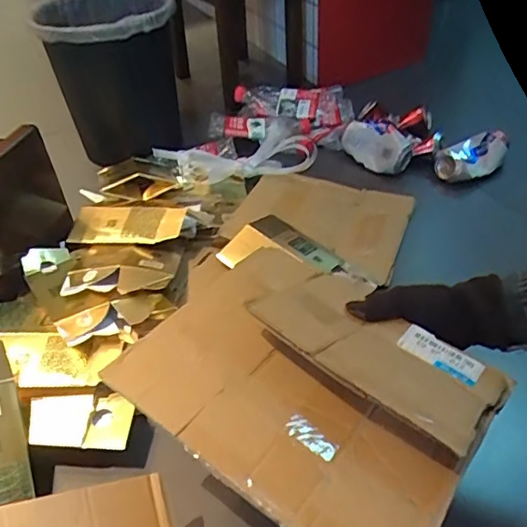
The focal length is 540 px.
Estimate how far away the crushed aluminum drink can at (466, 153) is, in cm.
107.8
